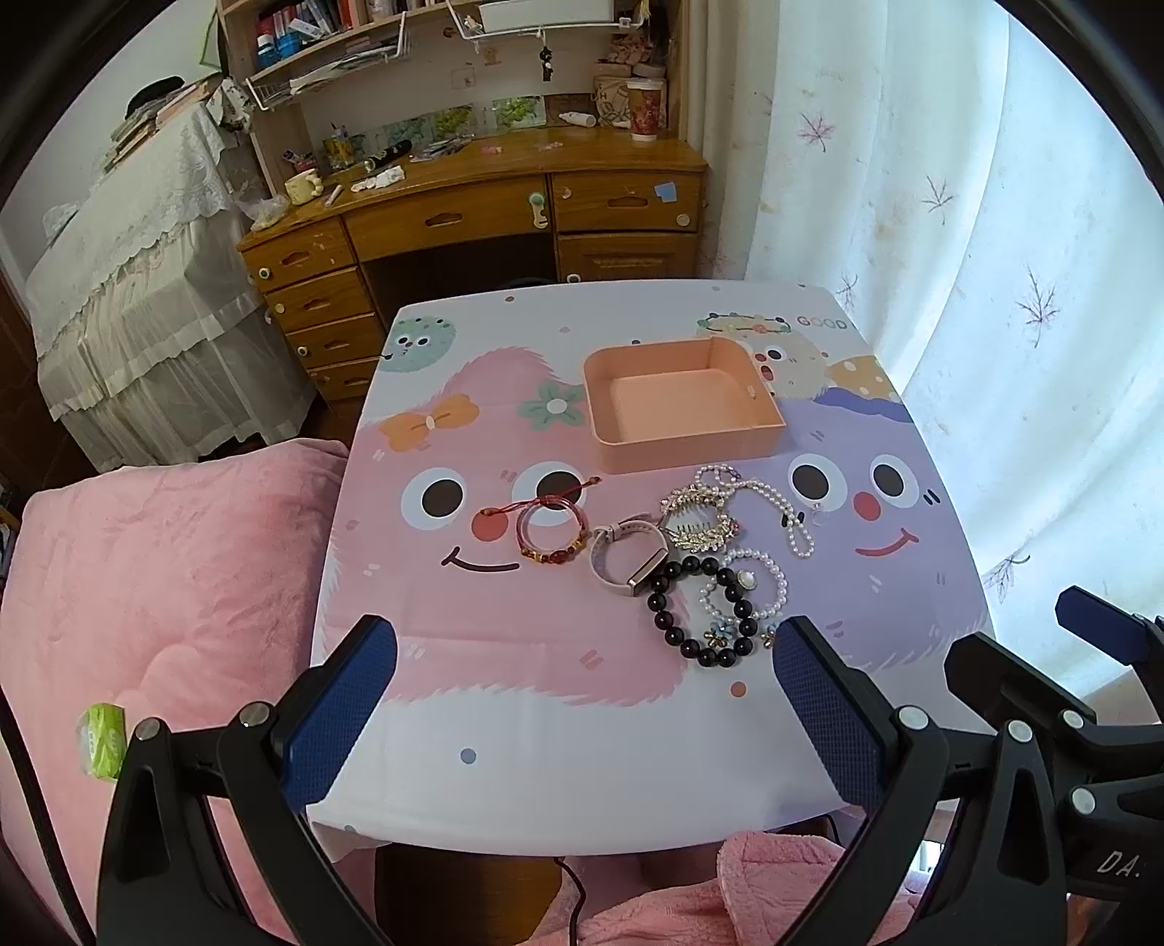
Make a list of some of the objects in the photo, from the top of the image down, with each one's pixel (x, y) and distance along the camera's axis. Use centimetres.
1. wooden desk: [610, 205]; 84.9 cm
2. orange plastic tray: [673, 404]; 45.9 cm
3. pearl necklace: [728, 480]; 40.8 cm
4. red string bracelet: [556, 501]; 40.5 cm
5. black bead bracelet: [660, 582]; 35.0 cm

